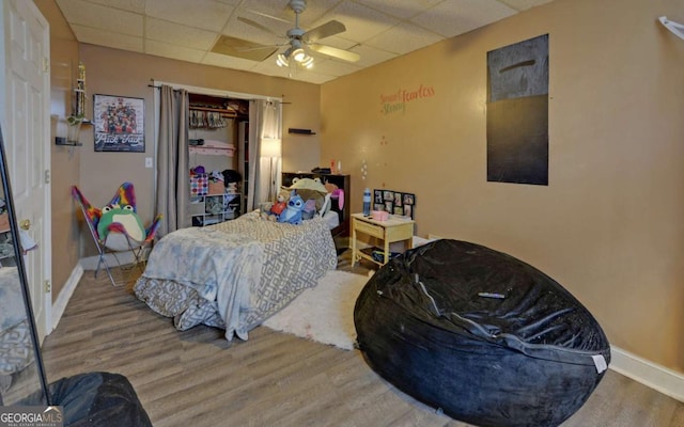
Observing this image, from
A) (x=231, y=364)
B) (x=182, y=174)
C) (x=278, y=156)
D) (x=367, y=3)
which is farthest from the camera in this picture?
(x=278, y=156)

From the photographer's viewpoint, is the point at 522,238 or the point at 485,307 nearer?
the point at 485,307

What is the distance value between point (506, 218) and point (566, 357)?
1.53 m

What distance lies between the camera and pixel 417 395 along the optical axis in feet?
6.11

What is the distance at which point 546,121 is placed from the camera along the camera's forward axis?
264cm

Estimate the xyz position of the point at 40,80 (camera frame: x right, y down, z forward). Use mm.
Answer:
(-2009, -885, 2309)

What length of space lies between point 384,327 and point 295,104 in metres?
4.06

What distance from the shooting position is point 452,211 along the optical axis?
344cm

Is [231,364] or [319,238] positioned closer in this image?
[231,364]

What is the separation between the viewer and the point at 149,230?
3928mm

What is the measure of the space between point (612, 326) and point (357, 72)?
383 cm

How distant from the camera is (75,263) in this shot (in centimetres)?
360

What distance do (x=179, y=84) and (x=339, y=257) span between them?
9.67ft

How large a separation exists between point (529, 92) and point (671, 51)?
0.84 m

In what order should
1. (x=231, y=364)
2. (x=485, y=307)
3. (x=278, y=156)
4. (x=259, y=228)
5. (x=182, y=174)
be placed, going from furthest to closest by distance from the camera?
(x=278, y=156), (x=182, y=174), (x=259, y=228), (x=231, y=364), (x=485, y=307)

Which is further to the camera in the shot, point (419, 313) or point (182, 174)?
point (182, 174)

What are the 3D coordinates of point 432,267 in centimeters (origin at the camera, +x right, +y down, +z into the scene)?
(61, 37, 236)

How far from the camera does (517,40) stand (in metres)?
2.81

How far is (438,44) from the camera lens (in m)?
3.47

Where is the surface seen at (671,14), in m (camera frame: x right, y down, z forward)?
(1.93, -1.16, 2.03)

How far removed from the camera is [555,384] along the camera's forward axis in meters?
1.59

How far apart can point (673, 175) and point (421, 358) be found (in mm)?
1837

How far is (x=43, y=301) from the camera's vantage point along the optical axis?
7.79 feet
